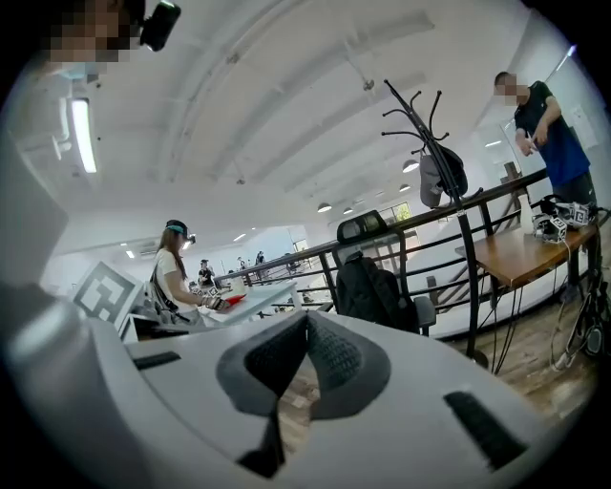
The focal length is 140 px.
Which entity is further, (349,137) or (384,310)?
(349,137)

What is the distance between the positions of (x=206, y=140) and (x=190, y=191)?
5.266 feet

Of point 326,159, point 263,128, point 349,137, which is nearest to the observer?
point 263,128

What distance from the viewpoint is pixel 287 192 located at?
509.9 cm

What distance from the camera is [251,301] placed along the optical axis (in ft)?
3.85

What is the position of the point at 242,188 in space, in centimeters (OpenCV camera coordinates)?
(-199.7, -164.3, 399.1)

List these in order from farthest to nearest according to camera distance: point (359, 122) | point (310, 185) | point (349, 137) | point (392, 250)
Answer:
point (310, 185) → point (349, 137) → point (359, 122) → point (392, 250)

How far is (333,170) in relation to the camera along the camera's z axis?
4546mm

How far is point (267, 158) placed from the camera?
339.0cm

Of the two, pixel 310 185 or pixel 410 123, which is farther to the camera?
pixel 310 185

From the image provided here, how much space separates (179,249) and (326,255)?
1338mm

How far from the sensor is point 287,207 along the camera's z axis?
559.5cm

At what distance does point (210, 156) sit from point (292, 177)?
101.22 inches

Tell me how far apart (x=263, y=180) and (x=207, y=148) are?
2022mm

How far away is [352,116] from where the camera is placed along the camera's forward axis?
2.67 m

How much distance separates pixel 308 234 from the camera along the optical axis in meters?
6.54

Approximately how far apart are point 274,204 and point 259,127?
116.17 inches

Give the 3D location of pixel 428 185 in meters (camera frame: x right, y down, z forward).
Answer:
(0.612, -0.290, 0.579)

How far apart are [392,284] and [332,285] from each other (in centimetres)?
69.1

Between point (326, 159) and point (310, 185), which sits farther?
point (310, 185)

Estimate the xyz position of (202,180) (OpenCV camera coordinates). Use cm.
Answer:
(-266.7, -157.1, 301.9)

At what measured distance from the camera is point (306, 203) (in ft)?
19.04

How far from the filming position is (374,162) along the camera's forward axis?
14.142ft
